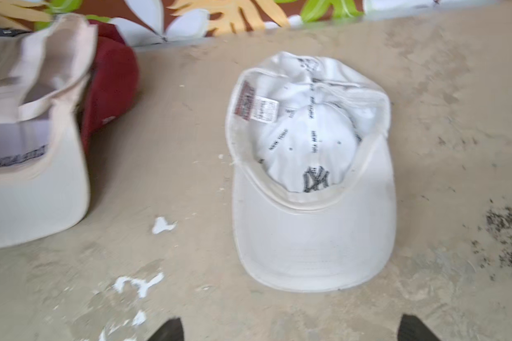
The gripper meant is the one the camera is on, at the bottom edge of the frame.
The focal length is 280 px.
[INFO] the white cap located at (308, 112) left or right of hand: Right.
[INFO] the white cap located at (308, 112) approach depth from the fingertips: 11.0 in.
